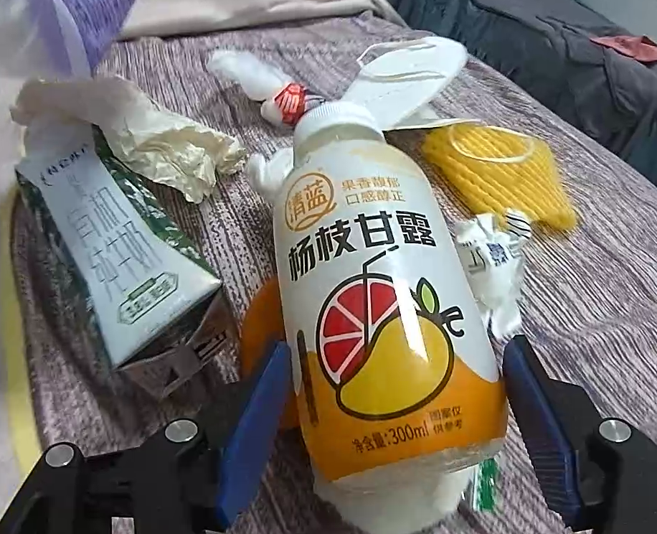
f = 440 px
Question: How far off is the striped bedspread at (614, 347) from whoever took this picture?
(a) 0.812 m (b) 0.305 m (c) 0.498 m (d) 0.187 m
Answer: d

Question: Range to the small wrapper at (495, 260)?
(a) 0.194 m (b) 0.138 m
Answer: a

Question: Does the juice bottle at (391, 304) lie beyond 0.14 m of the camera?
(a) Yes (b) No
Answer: b

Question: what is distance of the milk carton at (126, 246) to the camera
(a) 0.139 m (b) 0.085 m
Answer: a

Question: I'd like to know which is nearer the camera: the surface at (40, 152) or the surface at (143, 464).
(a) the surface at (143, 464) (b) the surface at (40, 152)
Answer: a

